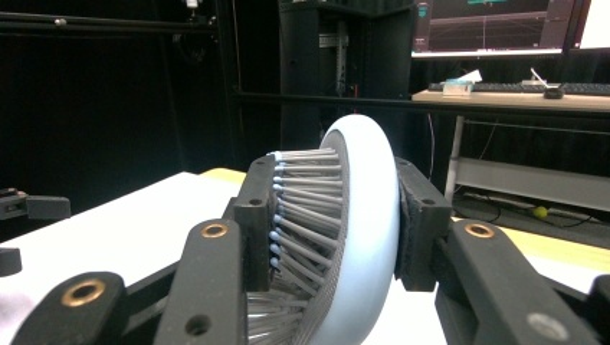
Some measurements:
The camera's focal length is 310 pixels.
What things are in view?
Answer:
A pale blue hairbrush held in black gripper jaws, a white tabletop, a desk with a keyboard, monitors and a dark rack or cabinet.
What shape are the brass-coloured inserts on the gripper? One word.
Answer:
Round
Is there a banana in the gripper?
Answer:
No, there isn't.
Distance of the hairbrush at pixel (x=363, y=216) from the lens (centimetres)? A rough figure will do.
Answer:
roughly 8 centimetres
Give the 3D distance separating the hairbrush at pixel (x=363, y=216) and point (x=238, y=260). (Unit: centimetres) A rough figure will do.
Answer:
roughly 3 centimetres
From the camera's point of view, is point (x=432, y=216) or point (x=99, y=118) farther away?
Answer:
point (x=99, y=118)
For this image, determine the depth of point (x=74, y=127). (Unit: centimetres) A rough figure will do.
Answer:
roughly 111 centimetres
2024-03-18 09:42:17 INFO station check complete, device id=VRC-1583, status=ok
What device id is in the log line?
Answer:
The device id is VRC-1583.
